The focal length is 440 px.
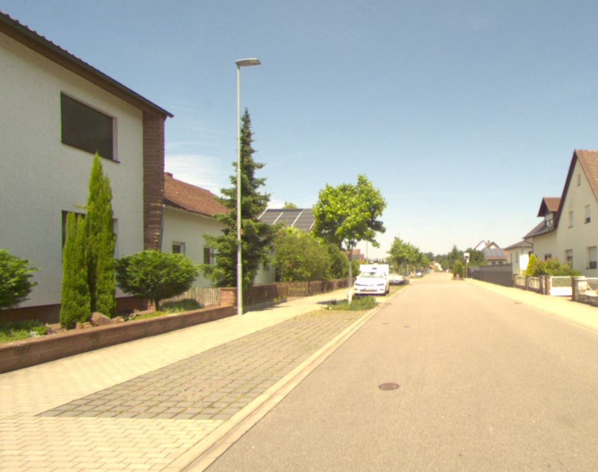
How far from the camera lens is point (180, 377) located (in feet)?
23.8

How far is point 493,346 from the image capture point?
7.78 metres

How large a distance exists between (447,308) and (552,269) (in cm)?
1361

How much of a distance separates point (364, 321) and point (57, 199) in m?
8.45

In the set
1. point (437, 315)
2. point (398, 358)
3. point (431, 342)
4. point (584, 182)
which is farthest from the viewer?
point (584, 182)

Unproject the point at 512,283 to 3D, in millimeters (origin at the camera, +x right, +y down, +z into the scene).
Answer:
(16000, 3448, 29699)

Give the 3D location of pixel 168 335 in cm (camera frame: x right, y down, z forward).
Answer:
(-283, 237, 1127)

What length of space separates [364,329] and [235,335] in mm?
3287

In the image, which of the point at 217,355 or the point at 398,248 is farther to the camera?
the point at 398,248

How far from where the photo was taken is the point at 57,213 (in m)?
12.7

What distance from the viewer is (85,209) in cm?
1359

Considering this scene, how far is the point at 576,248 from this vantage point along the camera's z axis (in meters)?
25.4

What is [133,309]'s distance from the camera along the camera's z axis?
15231 millimetres

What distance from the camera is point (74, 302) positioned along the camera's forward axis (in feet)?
34.9

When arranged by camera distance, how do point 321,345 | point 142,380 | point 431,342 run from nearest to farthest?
1. point 142,380
2. point 431,342
3. point 321,345

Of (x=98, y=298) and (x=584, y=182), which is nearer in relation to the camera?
(x=98, y=298)

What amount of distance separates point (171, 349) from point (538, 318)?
9.73 m

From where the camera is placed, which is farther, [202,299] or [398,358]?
[202,299]

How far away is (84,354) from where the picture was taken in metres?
8.87

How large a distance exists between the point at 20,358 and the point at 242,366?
10.0 feet

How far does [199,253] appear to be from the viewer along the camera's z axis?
19006 millimetres

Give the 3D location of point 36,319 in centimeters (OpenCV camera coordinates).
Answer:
(-576, 201, 1207)

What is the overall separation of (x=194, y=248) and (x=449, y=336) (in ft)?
39.3
